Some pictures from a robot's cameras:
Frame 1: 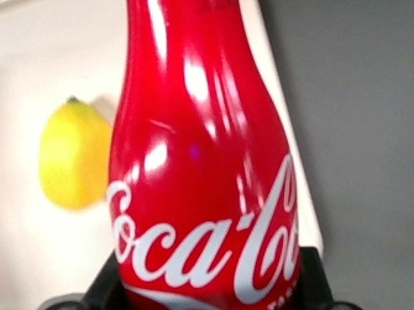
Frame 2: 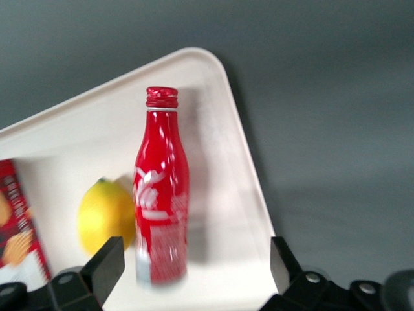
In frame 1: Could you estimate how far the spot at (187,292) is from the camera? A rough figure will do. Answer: The camera is 5 in from the spot at (187,292).
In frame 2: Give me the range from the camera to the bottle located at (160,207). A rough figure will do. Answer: Close to 8 in.
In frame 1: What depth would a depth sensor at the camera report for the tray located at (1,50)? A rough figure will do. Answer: It's 16 in away.
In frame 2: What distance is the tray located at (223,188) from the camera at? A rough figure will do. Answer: 10 in from the camera.
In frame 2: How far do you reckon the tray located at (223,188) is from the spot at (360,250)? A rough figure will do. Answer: Straight line: 6 in.
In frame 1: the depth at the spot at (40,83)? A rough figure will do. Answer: I'd estimate 16 in.
